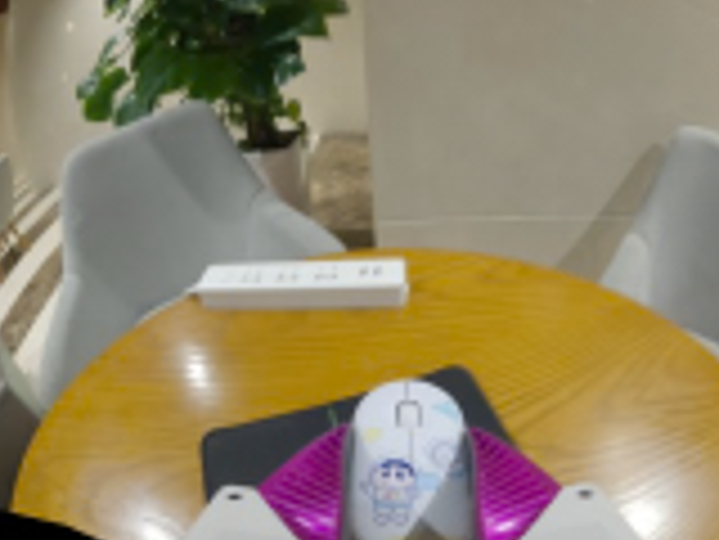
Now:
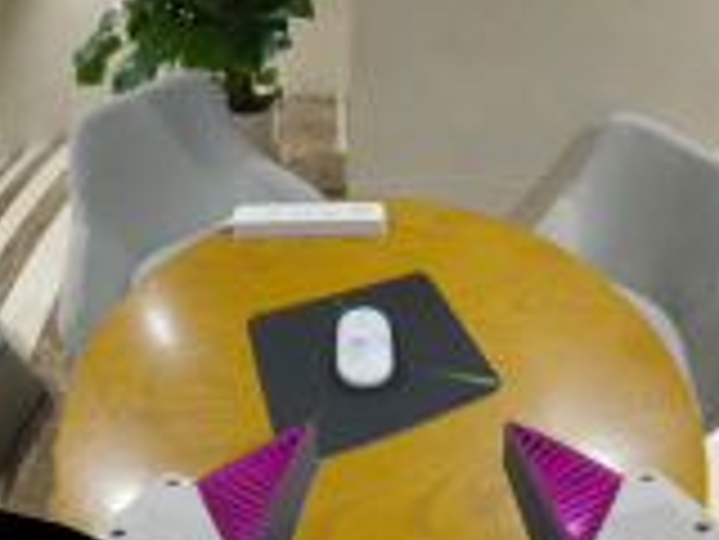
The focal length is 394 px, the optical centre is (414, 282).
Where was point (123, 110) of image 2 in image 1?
[118, 146]
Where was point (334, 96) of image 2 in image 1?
[367, 131]
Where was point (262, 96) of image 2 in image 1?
[286, 132]
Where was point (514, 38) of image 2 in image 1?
[561, 41]
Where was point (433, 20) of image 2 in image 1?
[463, 22]
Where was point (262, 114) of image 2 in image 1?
[286, 151]
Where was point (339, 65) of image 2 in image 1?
[372, 100]
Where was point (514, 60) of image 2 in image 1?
[563, 69]
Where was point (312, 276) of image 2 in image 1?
[298, 372]
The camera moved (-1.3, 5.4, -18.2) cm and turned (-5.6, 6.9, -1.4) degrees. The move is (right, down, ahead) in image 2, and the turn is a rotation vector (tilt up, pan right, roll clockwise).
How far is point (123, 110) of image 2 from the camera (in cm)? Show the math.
In image 1: (118, 146)
Lens distortion: too large to triangulate
Depth: about 77.5 cm
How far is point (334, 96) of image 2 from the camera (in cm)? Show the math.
In image 1: (367, 131)
Lens distortion: too large to triangulate
Depth: about 328.8 cm
